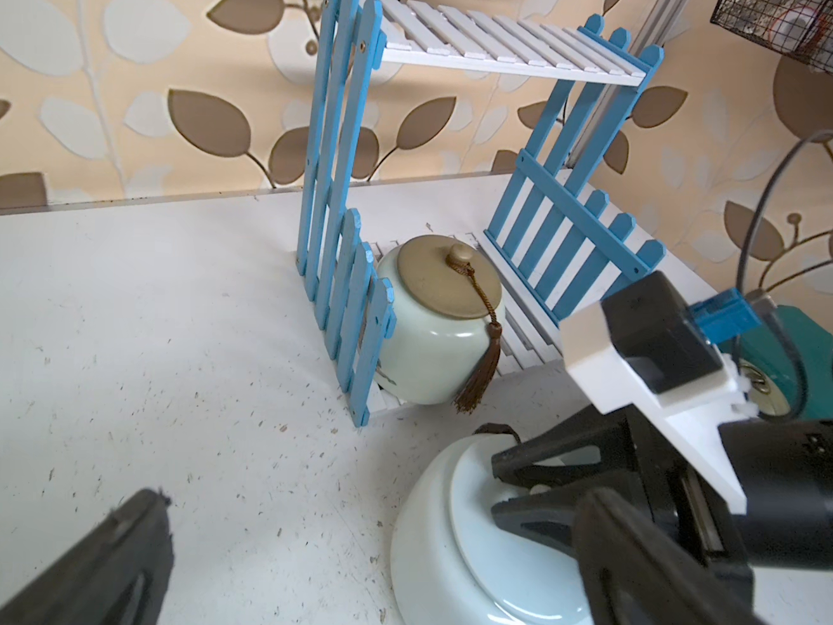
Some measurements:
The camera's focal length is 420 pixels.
[request] Is the cream canister positioned to the left or right of the gripper in this frame?
[reply] Right
[request] What's the forward offset of the cream canister from the fingertips along the tool axis? Answer in mm.
[reply] 224 mm
